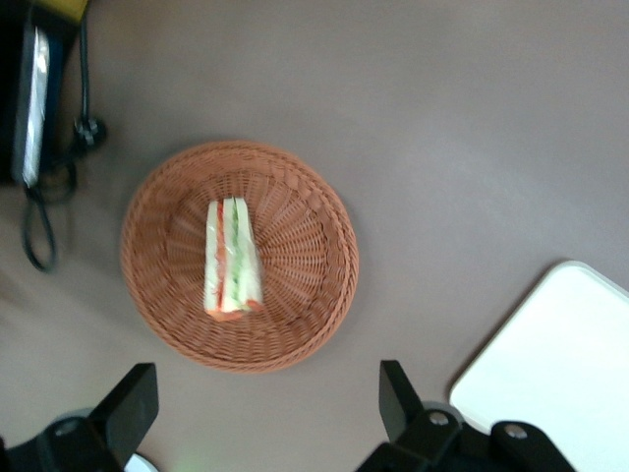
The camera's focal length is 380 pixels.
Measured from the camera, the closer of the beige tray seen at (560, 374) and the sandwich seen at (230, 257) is the sandwich.
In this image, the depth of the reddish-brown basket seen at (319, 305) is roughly 506 mm.
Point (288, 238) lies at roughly 505 mm from the camera.
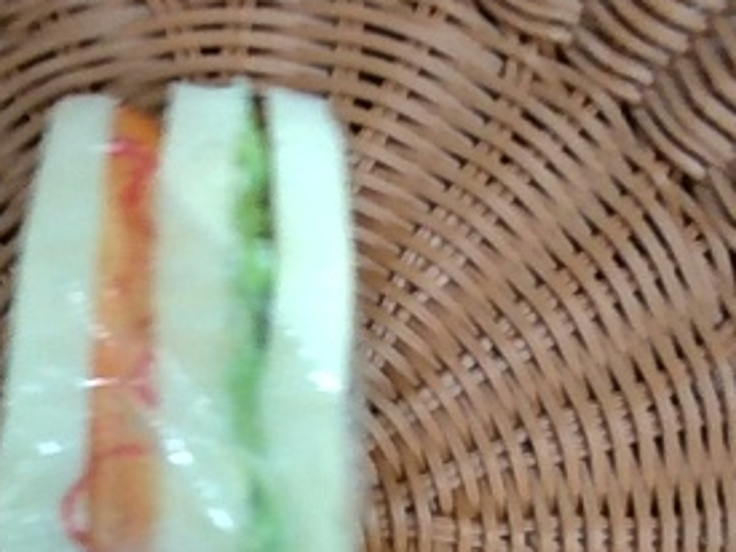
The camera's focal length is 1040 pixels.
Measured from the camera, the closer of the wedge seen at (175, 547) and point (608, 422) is the wedge seen at (175, 547).
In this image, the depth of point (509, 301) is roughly 209 mm.
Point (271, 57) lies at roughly 208 mm from the camera.
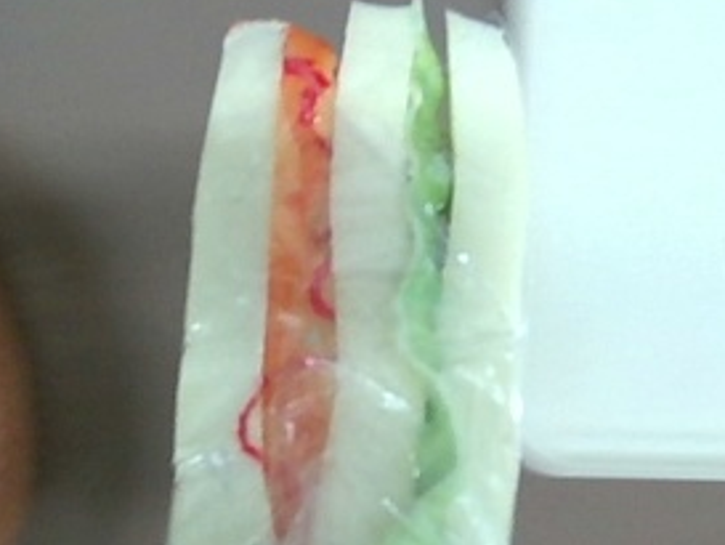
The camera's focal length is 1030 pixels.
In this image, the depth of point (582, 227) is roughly 438 mm.
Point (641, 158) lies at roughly 428 mm from the camera.
